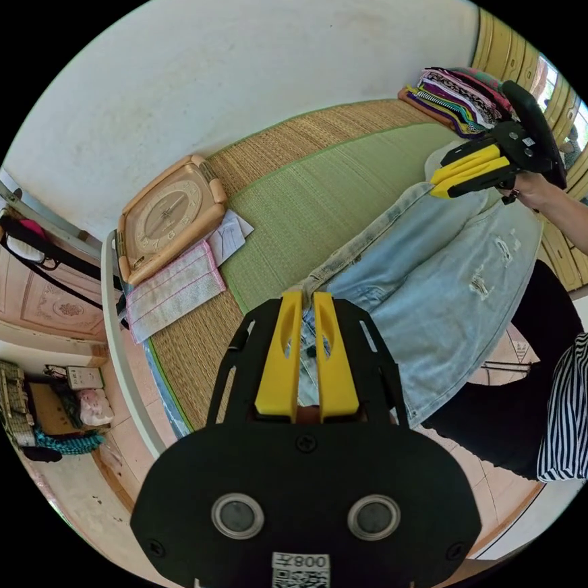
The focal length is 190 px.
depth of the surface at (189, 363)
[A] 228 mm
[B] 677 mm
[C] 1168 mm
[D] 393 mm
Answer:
D
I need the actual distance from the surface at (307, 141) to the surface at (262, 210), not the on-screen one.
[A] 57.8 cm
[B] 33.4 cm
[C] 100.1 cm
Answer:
B
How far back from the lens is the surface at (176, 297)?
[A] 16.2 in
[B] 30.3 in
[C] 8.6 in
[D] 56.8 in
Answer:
A
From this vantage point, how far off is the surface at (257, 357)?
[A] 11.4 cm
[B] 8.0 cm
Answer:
B
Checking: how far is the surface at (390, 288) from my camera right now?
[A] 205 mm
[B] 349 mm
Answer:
B
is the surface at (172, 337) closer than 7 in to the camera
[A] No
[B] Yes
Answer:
A
